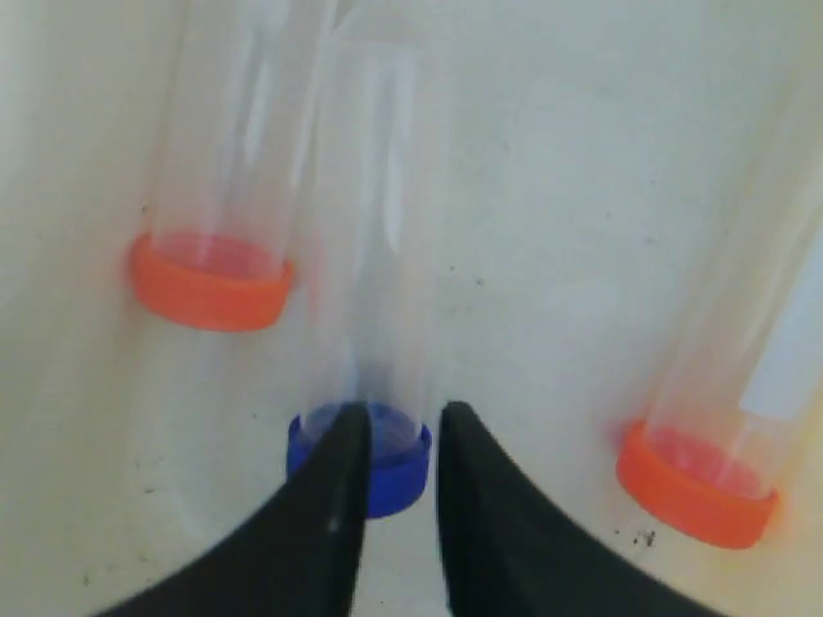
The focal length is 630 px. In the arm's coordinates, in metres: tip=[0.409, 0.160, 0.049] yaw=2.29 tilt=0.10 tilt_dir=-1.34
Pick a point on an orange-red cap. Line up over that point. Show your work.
Orange-red cap: at (724, 519)
Where the gripper would land: (421, 353)
Error right in the image ≈ 0.069 m
Error up in the image ≈ -0.024 m
Image right, in the arm's axes = (cos(yaw), sin(yaw)) = (cos(2.29), sin(2.29)) = (-0.659, 0.752)
Image up, in the arm's axes = (-sin(yaw), cos(yaw)) = (-0.752, -0.659)
Move = error right * image right + error up * image up = 0.069 * (-0.659, 0.752) + (-0.024) * (-0.752, -0.659) = (-0.027, 0.068) m
New position = tip + move = (0.409, 0.160) + (-0.027, 0.068) = (0.382, 0.228) m
Distance to move = sqrt((-0.027)^2 + 0.068^2) = 0.073 m
Lined up to begin with (within 0.02 m)? 0.073 >= 0.02, so no
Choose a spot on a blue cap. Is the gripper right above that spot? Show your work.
Blue cap: at (399, 476)
Where the gripper would land: (421, 353)
Error right in the image ≈ -0.003 m
Error up in the image ≈ -0.017 m
Image right, in the arm's axes = (cos(yaw), sin(yaw)) = (cos(2.29), sin(2.29)) = (-0.659, 0.752)
Image up, in the arm's axes = (-sin(yaw), cos(yaw)) = (-0.752, -0.659)
Move = error right * image right + error up * image up = -0.003 * (-0.659, 0.752) + (-0.017) * (-0.752, -0.659) = (0.015, 0.009) m
New position = tip + move = (0.409, 0.160) + (0.015, 0.009) = (0.424, 0.169) m
Distance to move = sqrt(0.015^2 + 0.009^2) = 0.017 m
Lined up (within 0.02 m)? 0.017 < 0.02, so yes
